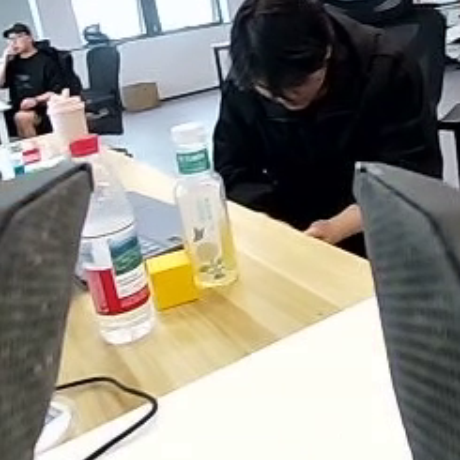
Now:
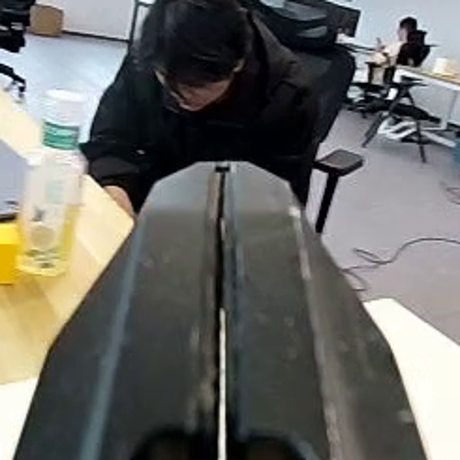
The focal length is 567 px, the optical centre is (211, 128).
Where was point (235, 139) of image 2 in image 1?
[349, 125]
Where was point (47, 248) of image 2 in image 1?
[215, 261]
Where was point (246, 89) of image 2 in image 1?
[342, 75]
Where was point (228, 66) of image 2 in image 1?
[319, 55]
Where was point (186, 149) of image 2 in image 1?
[306, 152]
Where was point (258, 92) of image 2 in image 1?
[354, 74]
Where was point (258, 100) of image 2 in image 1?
[356, 82]
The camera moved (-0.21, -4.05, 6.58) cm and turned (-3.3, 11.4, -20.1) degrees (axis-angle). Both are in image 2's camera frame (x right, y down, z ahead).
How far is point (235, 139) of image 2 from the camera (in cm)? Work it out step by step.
In image 1: (349, 125)
Lens distortion: small
With the camera's turn undone = (349, 125) rotated by (3.3, -11.4, 20.1) degrees = (234, 120)
Disparity in y = 120 − 139 = -19 px
Pixels from centre = 120 − 128 = -8 px
Depth = (focal length × move down − pixels from centre × move ahead) / disparity = (567 × (-4.05) − (-8) × 6.58) / (-19) = (-2296.35 − (-52.64)) / (-19) = -2243.71 / (-19) = 118.1 cm
